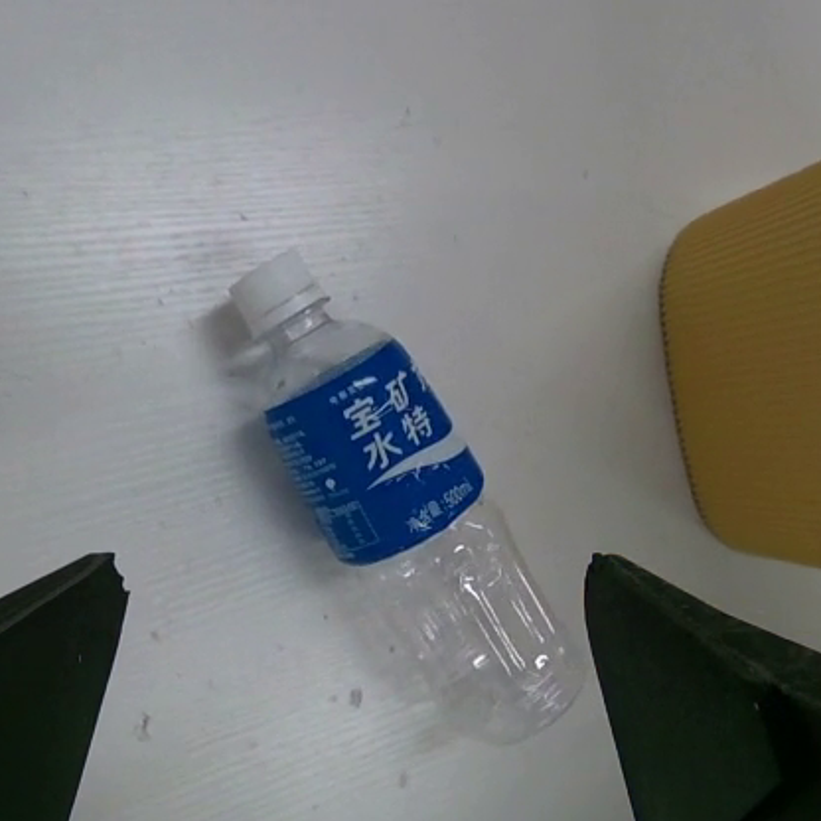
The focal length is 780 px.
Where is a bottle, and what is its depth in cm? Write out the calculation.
Pixel: (389, 482)
Edges: (330, 541), (470, 454)
Apparent size = √((470 − 330)² + (541 − 454)²) = 165 px
True size ≈ 6.2 cm
Depth = focal length × true size / apparent size = 780 × 6.2 / 165 = 29.3 cm
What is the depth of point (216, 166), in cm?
30.4
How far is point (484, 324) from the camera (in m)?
0.360
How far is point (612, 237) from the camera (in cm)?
39.3
